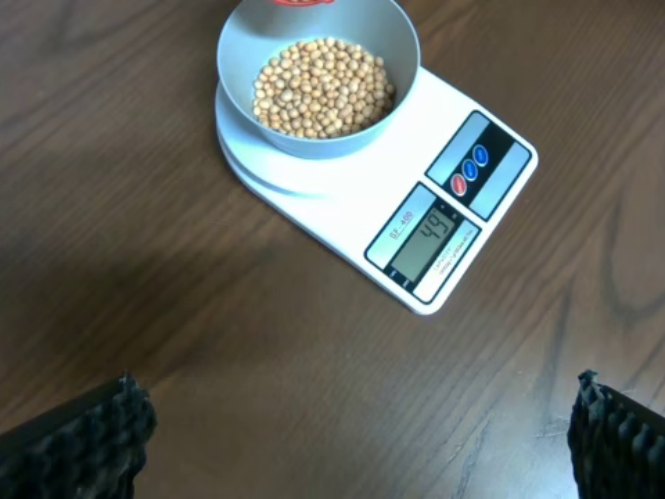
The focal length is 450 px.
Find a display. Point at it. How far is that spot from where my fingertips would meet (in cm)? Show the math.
Where the fingertips would meet: pixel (359, 409), depth ≈ 9.5 cm
Display: pixel (427, 240), depth ≈ 30.6 cm
Forward = object depth - fingertip depth = 30.6 - 9.5 = 21.1 cm
Right of the fingertips ≈ 4.4 cm
Down from the fingertips ≈ -4.0 cm
Total distance = √(forward² + right² + down²) = √(21.1² + 4.4² + (-4.0)²) = 21.9 cm
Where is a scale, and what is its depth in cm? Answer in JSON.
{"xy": [403, 203], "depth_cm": 30.9}
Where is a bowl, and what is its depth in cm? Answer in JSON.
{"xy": [268, 25], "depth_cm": 29.4}
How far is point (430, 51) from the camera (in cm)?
37.2
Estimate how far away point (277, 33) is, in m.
0.303
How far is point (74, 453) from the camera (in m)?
0.075
